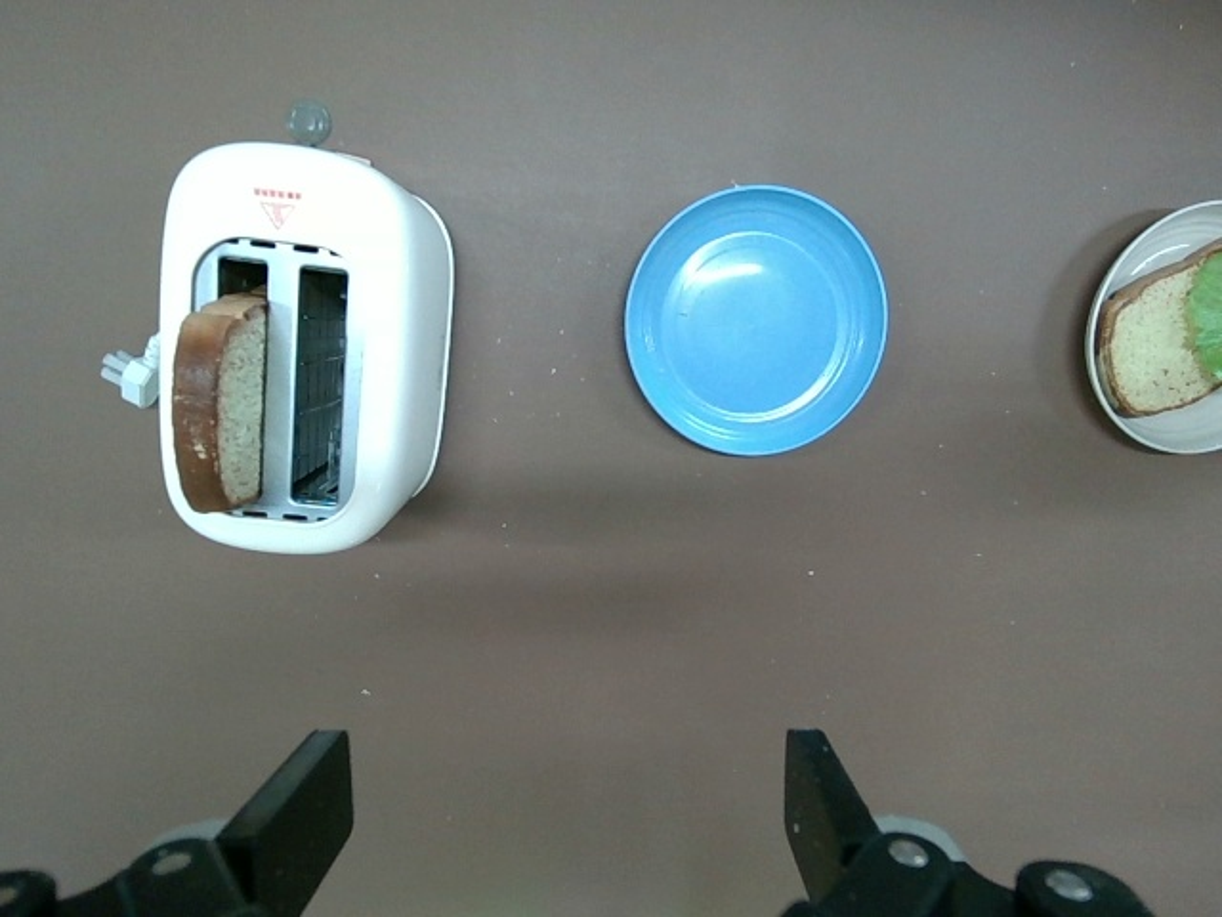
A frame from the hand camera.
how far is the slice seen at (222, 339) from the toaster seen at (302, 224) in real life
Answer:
Around 8.2 centimeters.
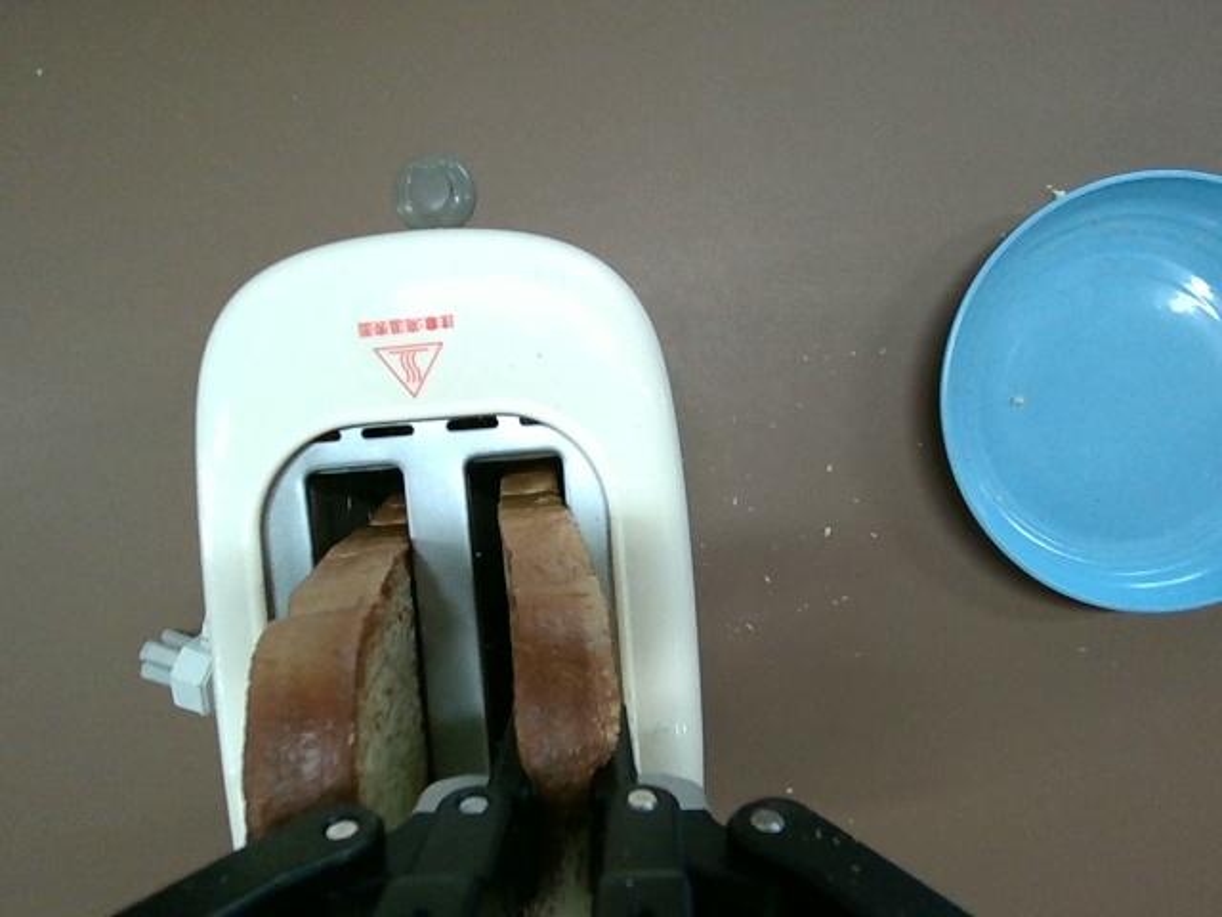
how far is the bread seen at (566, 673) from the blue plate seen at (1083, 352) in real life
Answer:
Around 33.0 centimeters.
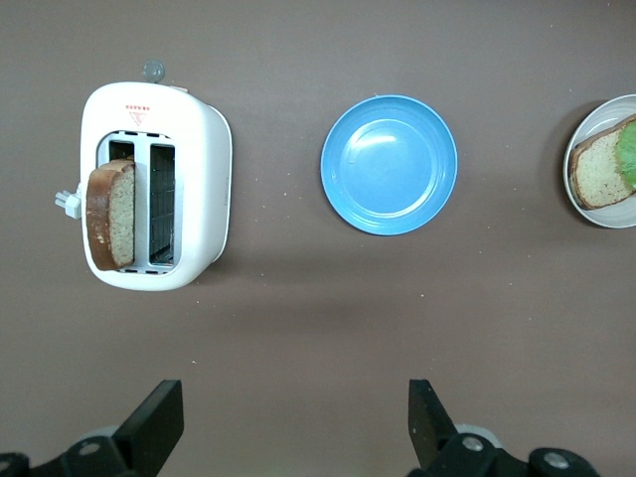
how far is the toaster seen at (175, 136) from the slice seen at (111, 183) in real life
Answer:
Around 8.3 centimeters.
